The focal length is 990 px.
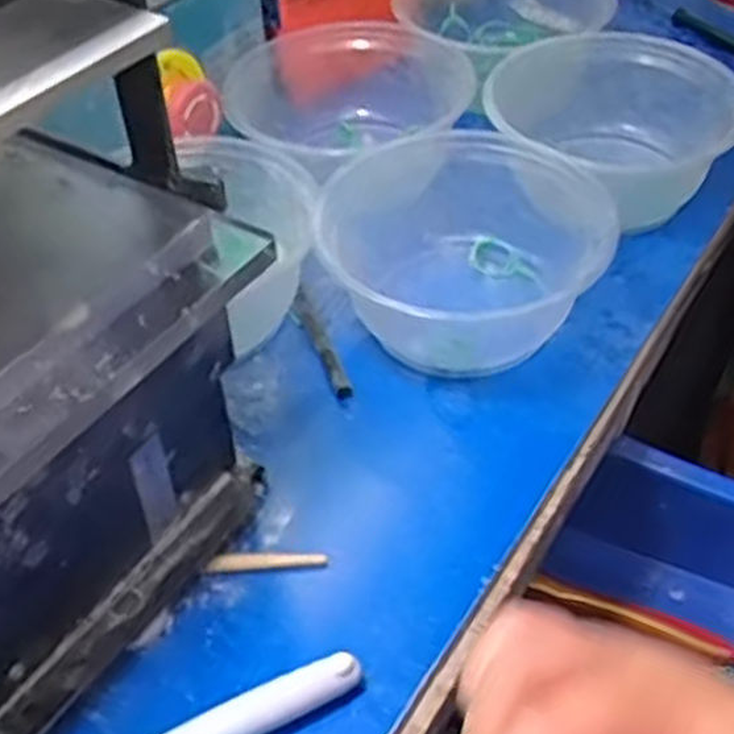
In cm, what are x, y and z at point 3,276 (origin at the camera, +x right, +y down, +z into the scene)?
(-10.6, -2.7, 29.5)

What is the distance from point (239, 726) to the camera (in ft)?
1.104

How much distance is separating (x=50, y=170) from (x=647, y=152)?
0.367 meters

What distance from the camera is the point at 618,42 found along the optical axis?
56.2 centimetres

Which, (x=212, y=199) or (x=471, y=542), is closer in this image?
(x=212, y=199)

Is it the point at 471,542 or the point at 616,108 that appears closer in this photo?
the point at 471,542

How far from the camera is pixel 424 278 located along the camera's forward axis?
1.635ft

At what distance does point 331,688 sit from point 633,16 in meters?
0.551

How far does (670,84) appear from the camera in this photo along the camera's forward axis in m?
0.559

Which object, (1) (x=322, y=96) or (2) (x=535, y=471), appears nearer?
(2) (x=535, y=471)

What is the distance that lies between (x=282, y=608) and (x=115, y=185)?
0.168 metres

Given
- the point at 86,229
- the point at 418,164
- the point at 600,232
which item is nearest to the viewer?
the point at 86,229

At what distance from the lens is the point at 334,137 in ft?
1.958

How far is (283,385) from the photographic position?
461 millimetres

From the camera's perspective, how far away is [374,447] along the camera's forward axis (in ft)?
1.432

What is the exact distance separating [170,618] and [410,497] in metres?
0.108

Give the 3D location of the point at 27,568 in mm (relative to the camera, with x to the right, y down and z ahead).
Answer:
(-109, 65, 325)

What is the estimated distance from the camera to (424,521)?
0.408 meters

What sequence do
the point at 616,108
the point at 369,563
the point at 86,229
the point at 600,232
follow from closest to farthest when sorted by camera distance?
the point at 86,229
the point at 369,563
the point at 600,232
the point at 616,108

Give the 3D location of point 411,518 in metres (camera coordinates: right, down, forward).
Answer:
(0.019, 0.062, 0.409)

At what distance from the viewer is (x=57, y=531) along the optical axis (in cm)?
32.7

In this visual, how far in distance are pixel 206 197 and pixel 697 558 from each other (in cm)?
35.5

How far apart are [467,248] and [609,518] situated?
6.69 inches
